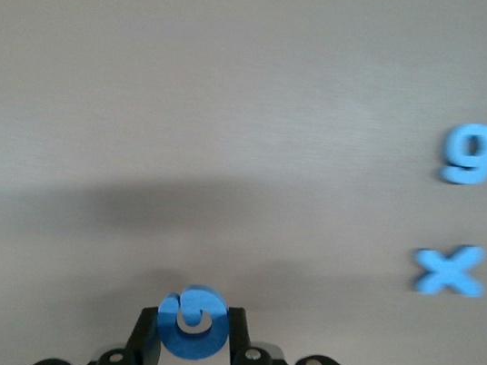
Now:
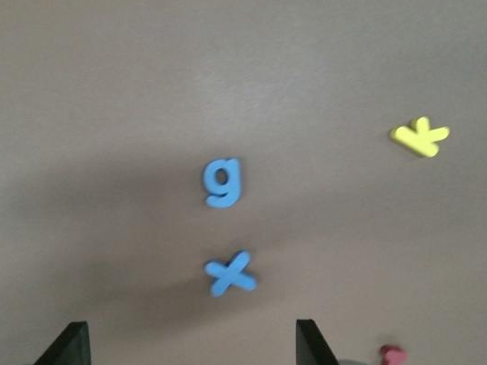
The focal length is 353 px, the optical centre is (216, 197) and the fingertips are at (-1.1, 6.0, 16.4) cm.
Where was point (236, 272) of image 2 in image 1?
[458, 269]
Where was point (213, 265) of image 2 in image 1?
[430, 254]
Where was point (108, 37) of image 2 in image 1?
out of view
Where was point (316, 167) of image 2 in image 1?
out of view
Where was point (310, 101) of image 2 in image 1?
out of view
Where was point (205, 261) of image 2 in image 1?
[422, 248]
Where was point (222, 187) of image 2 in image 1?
[471, 158]
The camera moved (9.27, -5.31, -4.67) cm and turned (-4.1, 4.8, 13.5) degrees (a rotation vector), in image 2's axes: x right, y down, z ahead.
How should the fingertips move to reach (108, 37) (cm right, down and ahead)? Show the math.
Match in image 1: out of view, so can't triangulate
Depth ≈ 22.4 cm
Right of the camera ≈ -6.9 cm
Down from the camera ≈ -10.3 cm
Offset = (right, down, depth) - fingertips = (-6.9, -10.3, 22.4) - (-1.1, 6.0, 16.4) = (-5.8, -16.3, 6.0) cm
Between the fingers? no
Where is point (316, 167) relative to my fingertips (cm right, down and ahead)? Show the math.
Match in image 1: out of view, so can't triangulate
Depth ≈ 24.4 cm
Right of the camera = (x - centre x) × depth / focal length = (316 - 216) × 24.4 / 353 = 6.9 cm
Down from the camera = (y - centre y) × depth / focal length = (167 - 197) × 24.4 / 353 = -2.1 cm
Offset = (right, down, depth) - fingertips = (6.9, -2.1, 24.4) - (-1.1, 6.0, 16.4) = (8.0, -8.1, 8.0) cm
Between the fingers? no
